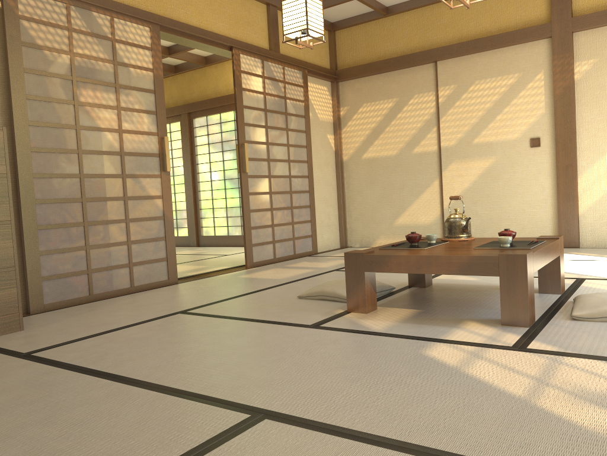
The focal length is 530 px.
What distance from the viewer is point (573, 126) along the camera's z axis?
543cm

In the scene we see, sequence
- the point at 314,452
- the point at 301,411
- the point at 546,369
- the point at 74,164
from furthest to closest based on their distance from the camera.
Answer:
the point at 74,164, the point at 546,369, the point at 301,411, the point at 314,452

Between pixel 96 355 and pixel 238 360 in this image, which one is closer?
pixel 238 360

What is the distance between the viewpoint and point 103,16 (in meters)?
4.13

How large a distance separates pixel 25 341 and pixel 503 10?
5.62m

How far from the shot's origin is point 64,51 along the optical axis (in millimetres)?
3851

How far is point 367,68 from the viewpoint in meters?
6.72

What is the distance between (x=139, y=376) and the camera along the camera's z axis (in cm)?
211

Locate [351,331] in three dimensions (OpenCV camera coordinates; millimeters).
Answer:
(241, 515, 2619)

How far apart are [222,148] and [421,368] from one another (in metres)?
6.86

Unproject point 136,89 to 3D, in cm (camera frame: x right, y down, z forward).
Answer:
(-139, -115, 436)

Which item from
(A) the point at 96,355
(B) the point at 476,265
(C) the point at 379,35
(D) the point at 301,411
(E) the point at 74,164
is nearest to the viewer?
(D) the point at 301,411

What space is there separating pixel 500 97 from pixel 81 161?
4444mm

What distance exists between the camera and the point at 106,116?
4.13 metres

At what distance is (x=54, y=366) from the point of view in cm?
232

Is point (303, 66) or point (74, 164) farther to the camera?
point (303, 66)

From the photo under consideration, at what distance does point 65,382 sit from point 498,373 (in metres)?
1.67

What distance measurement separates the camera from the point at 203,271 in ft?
17.8

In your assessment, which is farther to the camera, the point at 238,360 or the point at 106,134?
the point at 106,134

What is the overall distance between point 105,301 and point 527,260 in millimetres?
2958

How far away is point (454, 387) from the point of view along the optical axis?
1.79 metres

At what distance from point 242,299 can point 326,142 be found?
371 cm

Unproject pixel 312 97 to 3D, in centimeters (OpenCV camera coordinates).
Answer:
(12, -166, 669)
